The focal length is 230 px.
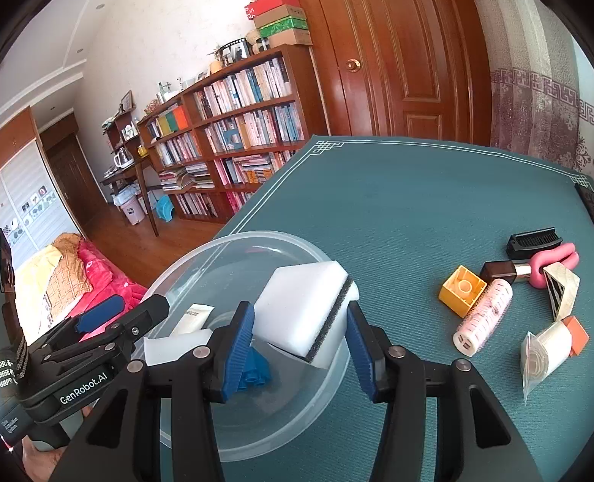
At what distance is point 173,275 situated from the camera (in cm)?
24.4

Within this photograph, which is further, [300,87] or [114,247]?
[114,247]

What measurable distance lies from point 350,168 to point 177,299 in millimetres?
341

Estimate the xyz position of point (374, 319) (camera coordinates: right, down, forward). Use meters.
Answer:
(0.065, 0.066, 0.180)

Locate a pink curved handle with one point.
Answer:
(554, 259)

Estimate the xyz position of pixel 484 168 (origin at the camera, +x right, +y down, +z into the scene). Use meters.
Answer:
(0.334, -0.132, 0.302)

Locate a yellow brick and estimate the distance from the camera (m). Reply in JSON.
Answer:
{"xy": [463, 291], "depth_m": 0.153}

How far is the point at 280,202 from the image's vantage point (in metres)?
0.36

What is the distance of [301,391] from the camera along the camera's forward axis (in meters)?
0.15

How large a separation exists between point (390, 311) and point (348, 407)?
0.09 metres

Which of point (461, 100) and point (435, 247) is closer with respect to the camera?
point (435, 247)

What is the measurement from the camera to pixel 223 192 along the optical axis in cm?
164.4

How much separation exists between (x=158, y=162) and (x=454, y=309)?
2.30 m

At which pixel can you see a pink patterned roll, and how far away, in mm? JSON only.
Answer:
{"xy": [484, 318], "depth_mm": 123}

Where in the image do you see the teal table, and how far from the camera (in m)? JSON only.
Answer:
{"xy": [413, 191], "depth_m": 0.299}

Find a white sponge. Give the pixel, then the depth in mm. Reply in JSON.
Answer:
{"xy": [305, 303], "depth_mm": 102}

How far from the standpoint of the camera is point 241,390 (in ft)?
0.51

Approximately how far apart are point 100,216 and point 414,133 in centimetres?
519.9

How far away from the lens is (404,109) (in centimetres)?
89.7

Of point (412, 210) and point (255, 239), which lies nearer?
point (255, 239)

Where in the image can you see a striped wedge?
(560, 290)

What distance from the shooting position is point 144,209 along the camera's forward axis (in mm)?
2522

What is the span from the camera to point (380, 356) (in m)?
0.07
